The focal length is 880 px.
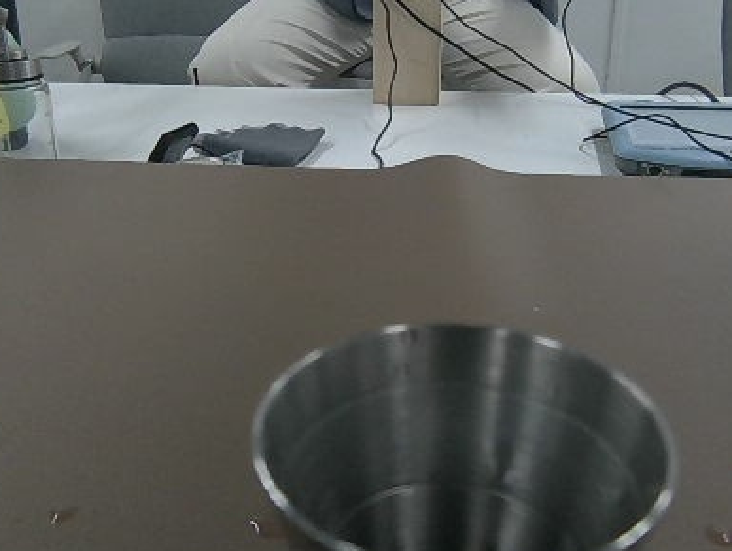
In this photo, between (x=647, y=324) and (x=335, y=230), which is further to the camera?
(x=335, y=230)

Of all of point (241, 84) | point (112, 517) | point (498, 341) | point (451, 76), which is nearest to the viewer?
point (498, 341)

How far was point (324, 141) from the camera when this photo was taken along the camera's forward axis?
1.07 m

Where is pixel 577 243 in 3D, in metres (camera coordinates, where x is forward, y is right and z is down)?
(0.519, 0.125, -0.019)

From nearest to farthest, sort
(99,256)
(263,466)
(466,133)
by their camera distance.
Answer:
(263,466) < (99,256) < (466,133)

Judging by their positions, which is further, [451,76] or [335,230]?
[451,76]

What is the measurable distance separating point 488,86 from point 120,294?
1.06 metres

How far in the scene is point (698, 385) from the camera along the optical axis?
1.245 ft

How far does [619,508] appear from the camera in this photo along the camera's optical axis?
214 millimetres

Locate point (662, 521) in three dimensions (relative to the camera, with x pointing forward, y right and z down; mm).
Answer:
(304, 100, 83)

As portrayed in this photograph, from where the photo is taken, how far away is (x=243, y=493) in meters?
0.32

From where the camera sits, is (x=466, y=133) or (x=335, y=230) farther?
(x=466, y=133)

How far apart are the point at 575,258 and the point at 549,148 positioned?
565mm

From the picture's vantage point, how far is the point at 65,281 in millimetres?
472

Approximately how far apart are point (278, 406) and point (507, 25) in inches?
53.63

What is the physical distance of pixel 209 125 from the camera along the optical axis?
1.13 meters

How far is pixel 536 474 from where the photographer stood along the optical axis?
231mm

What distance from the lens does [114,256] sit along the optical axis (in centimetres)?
50.0

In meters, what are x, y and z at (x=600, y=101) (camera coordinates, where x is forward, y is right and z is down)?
(1.246, 0.336, -0.249)

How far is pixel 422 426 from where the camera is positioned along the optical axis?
236 mm

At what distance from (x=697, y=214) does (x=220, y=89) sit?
89.8cm

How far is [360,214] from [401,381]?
33.4 centimetres

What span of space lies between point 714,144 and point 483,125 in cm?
30.0
